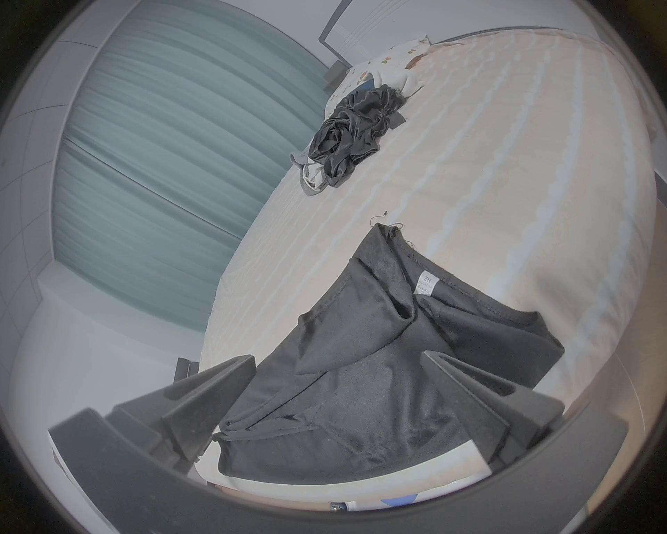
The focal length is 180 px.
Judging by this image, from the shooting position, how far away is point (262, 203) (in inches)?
60.46

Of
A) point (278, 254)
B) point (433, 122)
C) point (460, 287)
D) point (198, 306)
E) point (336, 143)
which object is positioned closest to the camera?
point (460, 287)

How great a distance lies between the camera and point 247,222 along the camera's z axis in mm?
1587

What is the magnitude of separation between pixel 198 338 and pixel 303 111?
2.97 metres

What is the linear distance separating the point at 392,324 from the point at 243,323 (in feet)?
1.64

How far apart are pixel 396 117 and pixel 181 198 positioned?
1.77 meters

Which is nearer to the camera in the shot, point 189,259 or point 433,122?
point 433,122

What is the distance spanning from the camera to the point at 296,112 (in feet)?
3.83

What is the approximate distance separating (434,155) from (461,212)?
0.12 metres

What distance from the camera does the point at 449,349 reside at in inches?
4.32

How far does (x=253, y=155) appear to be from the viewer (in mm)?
1272

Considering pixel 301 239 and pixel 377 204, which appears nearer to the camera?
pixel 377 204

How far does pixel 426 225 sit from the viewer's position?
0.19 metres

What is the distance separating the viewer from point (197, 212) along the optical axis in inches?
53.63

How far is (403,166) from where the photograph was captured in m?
0.26

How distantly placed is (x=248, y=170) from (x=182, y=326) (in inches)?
89.12

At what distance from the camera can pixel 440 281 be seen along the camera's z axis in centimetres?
14.7

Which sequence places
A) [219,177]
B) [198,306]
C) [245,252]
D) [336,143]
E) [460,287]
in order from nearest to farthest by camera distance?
1. [460,287]
2. [336,143]
3. [245,252]
4. [219,177]
5. [198,306]

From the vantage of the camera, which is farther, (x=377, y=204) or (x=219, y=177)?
(x=219, y=177)

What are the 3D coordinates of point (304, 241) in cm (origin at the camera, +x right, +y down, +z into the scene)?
(-6.5, -5.9, 40.3)

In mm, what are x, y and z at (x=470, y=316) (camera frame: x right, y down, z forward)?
(98, 34, 107)

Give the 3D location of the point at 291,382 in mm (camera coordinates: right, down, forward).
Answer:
(-58, 159, 221)

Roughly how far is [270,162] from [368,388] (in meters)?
1.67
